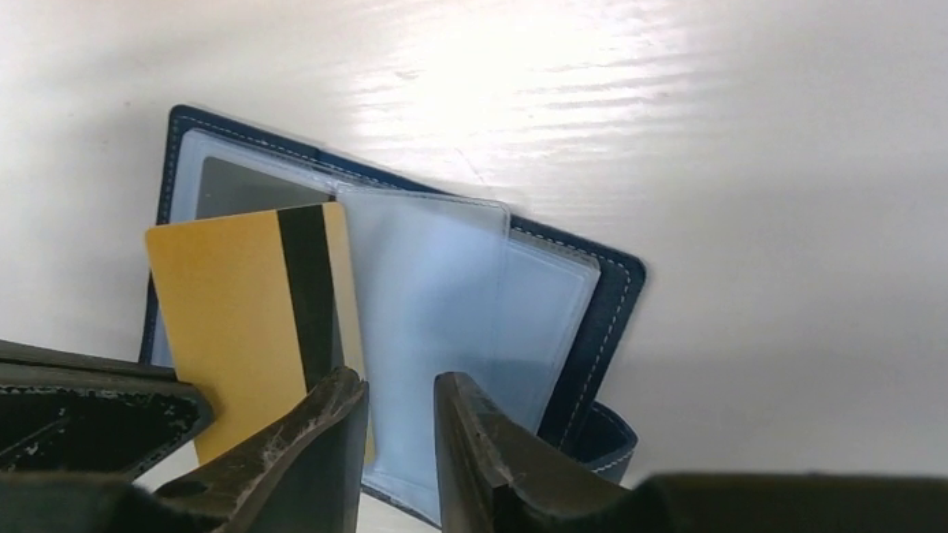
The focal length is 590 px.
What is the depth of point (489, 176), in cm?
16.6
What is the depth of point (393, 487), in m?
0.193
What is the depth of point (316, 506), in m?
0.083
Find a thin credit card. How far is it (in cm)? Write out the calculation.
Pixel: (253, 268)
Endpoints: (170, 346), (356, 312)
Apparent size = √((356 − 170)² + (346 − 312)²) = 189 px
Real size ≈ 5.3 cm
Distance from the camera = focal length × real size ÷ apparent size = 590 × 5.3 ÷ 189 = 16.5 cm
